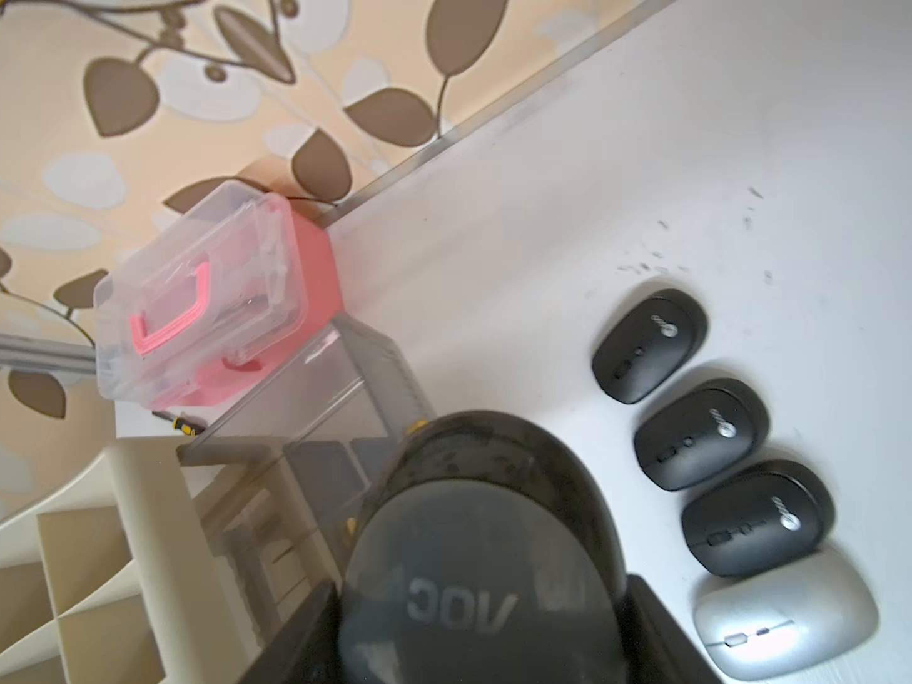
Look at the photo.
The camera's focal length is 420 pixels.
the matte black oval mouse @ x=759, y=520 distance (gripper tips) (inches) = 11
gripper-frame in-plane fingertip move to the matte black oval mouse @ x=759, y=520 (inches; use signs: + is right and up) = (8, -5)
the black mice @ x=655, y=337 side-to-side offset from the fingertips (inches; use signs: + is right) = 6
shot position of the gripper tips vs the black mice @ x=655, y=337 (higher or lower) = lower
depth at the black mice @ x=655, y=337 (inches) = 13
